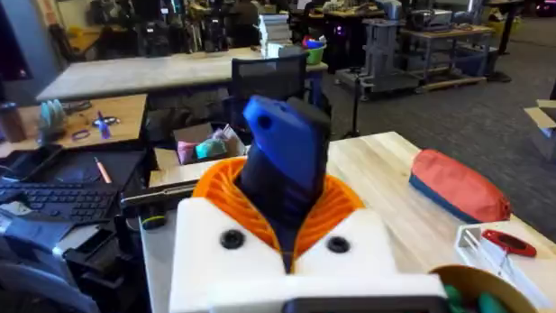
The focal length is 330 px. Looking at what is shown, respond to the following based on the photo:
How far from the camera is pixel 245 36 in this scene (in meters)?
3.051

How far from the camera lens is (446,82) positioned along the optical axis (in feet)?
13.841

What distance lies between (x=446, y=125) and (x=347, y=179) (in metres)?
2.886

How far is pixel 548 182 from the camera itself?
2342 millimetres

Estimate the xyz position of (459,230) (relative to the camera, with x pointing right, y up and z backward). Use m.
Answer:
(0.337, -0.138, -0.610)

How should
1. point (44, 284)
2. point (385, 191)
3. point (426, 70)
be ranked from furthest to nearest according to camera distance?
point (426, 70)
point (385, 191)
point (44, 284)

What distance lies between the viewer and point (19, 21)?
2.552m

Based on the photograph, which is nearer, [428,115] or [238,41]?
[238,41]

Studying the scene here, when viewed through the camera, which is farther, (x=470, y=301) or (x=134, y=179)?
(x=134, y=179)

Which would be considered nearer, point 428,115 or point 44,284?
point 44,284

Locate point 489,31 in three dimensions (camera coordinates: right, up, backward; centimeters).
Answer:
(263.9, 156.5, -404.3)

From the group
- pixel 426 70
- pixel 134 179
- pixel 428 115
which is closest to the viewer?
pixel 134 179

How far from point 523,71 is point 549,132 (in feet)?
9.363

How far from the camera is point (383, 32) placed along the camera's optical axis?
12.557ft

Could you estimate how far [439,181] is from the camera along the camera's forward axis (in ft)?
2.408

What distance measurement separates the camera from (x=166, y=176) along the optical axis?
2.914 feet

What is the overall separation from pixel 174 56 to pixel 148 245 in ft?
8.571

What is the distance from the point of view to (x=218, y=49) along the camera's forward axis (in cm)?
275.4

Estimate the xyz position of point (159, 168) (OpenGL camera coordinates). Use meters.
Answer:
(-0.405, -0.040, -1.141)

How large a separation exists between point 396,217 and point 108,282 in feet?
1.836

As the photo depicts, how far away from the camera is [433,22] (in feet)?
12.928

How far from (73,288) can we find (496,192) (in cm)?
72.3

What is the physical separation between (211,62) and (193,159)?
4.928 feet
